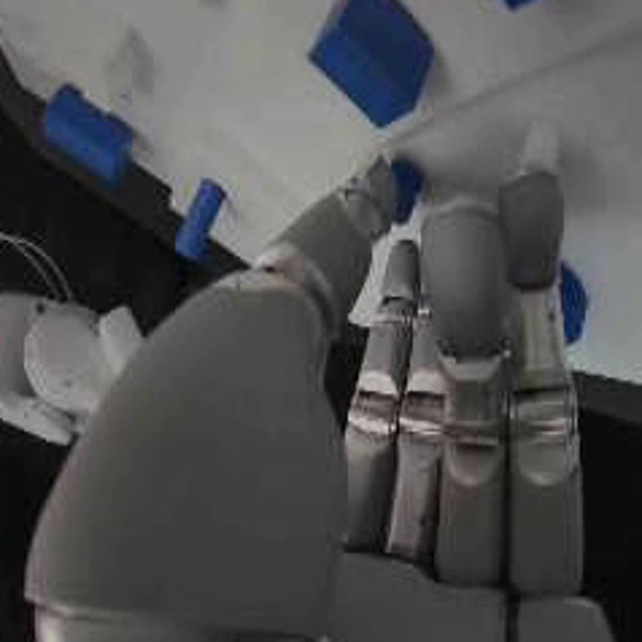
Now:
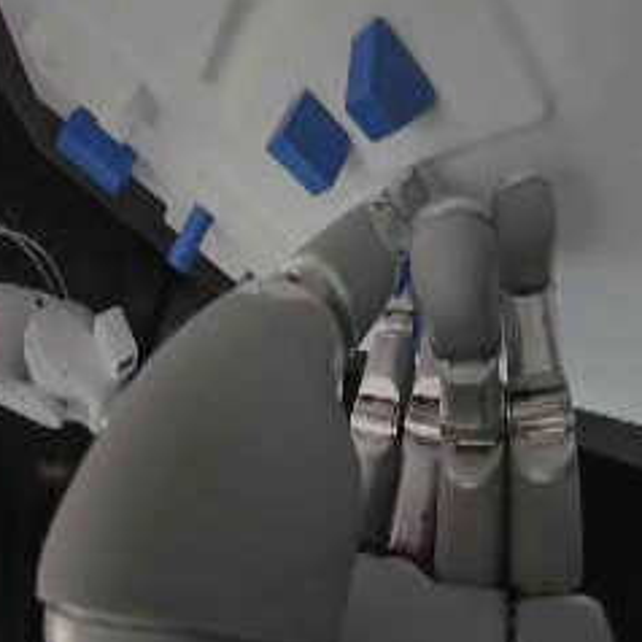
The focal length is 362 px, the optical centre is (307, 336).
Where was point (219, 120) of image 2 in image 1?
[230, 58]
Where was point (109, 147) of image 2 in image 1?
[99, 124]
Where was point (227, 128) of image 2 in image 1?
[242, 67]
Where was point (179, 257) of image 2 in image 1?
[186, 245]
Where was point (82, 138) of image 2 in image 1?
[69, 120]
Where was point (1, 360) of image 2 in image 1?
[2, 374]
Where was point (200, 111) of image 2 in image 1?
[205, 52]
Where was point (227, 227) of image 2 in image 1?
[244, 202]
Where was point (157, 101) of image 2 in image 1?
[150, 51]
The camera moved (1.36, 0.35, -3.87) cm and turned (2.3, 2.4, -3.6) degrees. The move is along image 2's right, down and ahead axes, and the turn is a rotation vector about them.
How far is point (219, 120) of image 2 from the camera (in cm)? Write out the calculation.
Same point in image 1: (230, 58)
Lens distortion: too large to triangulate
Estimated depth ≈ 15.5 cm
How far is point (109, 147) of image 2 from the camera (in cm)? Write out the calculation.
Same point in image 1: (99, 124)
Lens distortion: too large to triangulate
Estimated depth ≈ 24.2 cm
